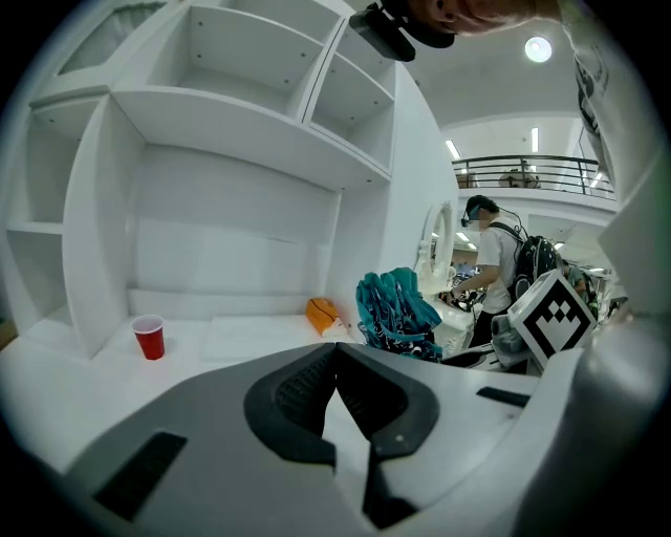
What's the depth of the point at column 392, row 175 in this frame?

Approx. 420 millimetres.

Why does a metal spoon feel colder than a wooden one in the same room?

Metal conducts heat away from your hand faster than wood does, so it feels colder even at the same temperature.

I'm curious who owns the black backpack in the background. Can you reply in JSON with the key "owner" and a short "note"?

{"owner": null, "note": "Someone is wearing it, but the photo can't show who it belongs to."}

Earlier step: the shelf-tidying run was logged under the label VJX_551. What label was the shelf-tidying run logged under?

It was VJX_551.

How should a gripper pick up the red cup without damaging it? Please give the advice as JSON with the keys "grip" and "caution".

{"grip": "Close gently around the sides and lift straight up", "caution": "Avoid squeezing hard, as a thin cup can crush, and keep it upright in case it holds something"}

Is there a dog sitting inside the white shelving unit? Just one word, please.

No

